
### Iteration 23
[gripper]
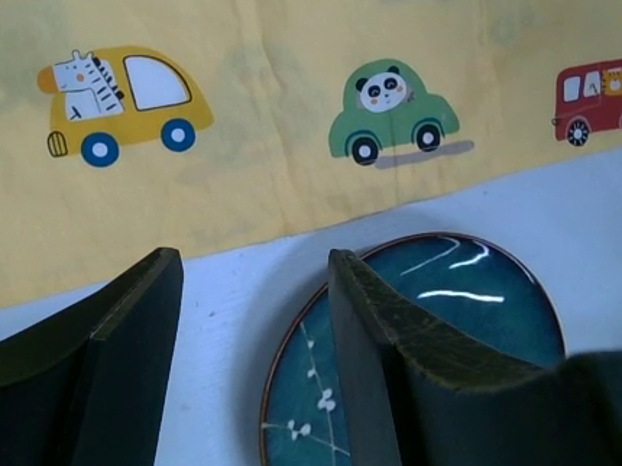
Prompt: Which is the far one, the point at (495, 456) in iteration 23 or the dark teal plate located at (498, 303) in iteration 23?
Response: dark teal plate located at (498, 303) in iteration 23


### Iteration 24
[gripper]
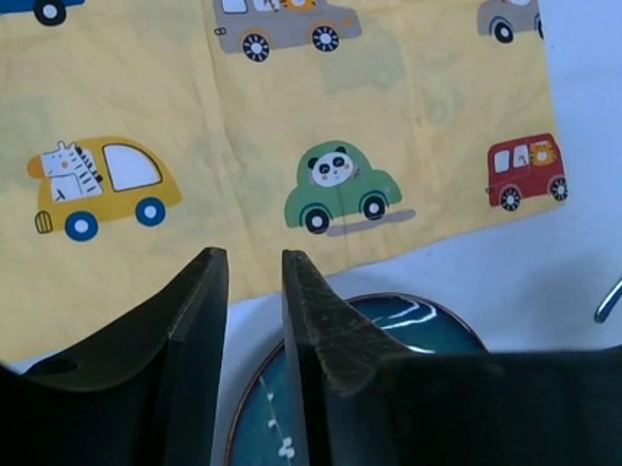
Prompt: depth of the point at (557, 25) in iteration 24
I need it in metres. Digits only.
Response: 0.465

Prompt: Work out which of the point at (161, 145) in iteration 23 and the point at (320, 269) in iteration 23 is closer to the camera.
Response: point at (161, 145) in iteration 23

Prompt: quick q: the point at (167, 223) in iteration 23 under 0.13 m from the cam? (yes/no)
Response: No

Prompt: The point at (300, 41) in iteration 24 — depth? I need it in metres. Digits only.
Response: 0.374

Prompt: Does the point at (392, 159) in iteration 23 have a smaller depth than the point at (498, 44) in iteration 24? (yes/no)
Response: Yes

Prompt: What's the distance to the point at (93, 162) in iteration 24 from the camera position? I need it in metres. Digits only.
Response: 0.328

